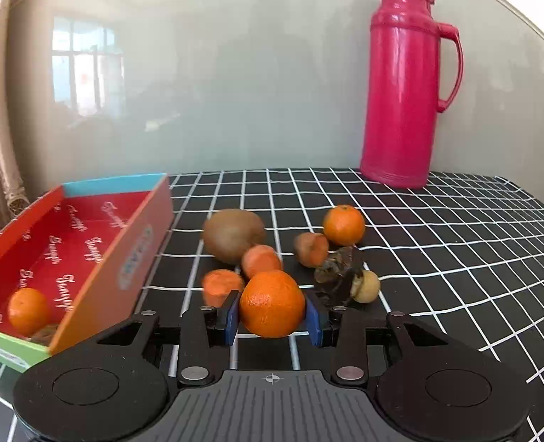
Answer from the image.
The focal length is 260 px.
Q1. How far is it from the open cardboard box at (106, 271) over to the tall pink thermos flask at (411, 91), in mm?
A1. Just about 447mm.

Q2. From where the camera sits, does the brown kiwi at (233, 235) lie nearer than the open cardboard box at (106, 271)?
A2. No.

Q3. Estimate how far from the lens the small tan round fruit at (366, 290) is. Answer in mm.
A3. 179mm or so.

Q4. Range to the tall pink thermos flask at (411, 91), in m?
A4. Approximately 0.339m.

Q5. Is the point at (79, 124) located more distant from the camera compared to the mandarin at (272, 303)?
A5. Yes.

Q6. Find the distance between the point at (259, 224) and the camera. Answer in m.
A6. About 0.223m from the camera.

